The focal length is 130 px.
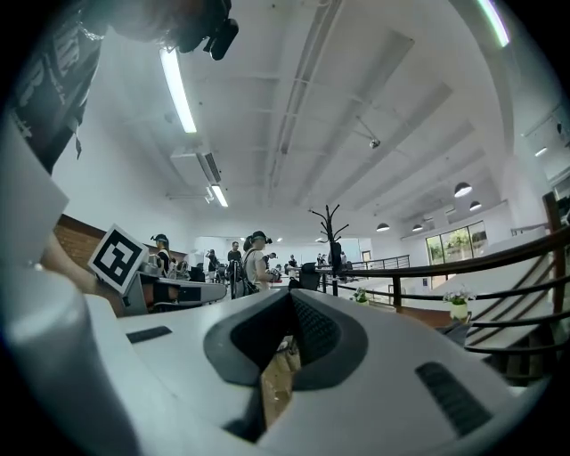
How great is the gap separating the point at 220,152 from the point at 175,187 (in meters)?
1.841

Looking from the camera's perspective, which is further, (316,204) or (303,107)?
(316,204)

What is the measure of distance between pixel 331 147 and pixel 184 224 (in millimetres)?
5142

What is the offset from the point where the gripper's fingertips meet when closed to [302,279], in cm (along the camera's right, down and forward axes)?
(23.4, 83.0, 199.2)

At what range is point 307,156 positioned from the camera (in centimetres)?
306.2

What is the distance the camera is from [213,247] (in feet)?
15.816

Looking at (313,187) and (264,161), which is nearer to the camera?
(264,161)

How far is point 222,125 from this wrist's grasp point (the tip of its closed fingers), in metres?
2.876

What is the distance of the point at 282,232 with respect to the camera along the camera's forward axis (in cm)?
514.1

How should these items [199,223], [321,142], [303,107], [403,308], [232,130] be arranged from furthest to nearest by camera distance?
[199,223]
[321,142]
[232,130]
[303,107]
[403,308]

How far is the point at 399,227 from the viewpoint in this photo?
210.84 inches

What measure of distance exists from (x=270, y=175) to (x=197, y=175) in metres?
1.764

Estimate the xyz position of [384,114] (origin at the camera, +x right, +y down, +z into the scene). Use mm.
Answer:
(1867, -2156, 1841)

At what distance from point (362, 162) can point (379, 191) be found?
1.764 m

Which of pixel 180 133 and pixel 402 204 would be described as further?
pixel 402 204

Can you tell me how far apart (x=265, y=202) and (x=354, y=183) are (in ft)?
10.508

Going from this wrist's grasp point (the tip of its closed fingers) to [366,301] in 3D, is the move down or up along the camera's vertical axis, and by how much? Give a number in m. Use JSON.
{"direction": "down", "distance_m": 0.509}

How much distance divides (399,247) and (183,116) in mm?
8104

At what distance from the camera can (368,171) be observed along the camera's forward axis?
3.483 metres

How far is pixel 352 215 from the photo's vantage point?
544.3 centimetres

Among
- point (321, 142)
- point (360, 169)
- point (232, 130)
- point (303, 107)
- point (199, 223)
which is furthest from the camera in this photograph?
point (199, 223)

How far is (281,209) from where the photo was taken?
523.4 centimetres

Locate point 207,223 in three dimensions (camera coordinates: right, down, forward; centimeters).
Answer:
(-314.2, -3.9, 475.2)

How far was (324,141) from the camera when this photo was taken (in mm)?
2654

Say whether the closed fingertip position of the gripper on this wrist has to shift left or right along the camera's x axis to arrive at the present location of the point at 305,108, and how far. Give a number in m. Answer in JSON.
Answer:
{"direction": "right", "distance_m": 0.297}

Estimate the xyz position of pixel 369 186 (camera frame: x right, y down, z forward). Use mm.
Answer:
(2842, -1354, 4245)

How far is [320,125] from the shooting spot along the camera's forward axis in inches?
88.66
